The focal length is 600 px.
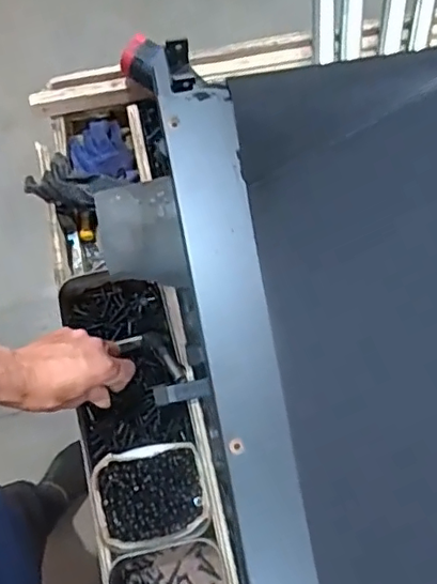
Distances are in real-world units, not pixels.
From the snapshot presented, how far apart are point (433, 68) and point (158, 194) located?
0.832ft

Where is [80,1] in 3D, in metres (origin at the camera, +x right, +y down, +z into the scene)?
(-0.374, -0.787, 1.603)

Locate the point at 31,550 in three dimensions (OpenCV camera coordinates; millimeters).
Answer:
(-232, 319, 744)

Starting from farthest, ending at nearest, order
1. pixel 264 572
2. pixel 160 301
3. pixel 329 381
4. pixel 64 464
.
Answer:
pixel 64 464
pixel 160 301
pixel 329 381
pixel 264 572

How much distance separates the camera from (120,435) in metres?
0.700

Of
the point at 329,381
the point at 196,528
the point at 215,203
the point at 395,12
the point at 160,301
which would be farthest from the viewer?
the point at 395,12

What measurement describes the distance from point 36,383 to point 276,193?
283 mm

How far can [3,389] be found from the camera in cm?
53.0

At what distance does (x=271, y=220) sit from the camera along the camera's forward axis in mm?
541

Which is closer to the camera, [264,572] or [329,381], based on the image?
[264,572]

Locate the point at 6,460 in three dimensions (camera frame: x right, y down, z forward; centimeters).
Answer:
(-44.1, 35.1, 124.9)

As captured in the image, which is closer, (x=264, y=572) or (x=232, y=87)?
(x=264, y=572)

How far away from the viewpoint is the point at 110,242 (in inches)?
19.97

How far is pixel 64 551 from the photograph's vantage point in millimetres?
1201

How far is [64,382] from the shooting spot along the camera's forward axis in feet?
1.883

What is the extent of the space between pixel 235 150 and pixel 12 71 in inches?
51.42

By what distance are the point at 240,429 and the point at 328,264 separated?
206mm

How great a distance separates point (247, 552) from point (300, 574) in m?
0.038

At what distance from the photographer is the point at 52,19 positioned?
1.594 metres

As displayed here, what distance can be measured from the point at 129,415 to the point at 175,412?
5.4 cm

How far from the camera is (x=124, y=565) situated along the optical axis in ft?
2.316

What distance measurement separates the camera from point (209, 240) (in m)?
0.459

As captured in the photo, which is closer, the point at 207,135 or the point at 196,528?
the point at 207,135
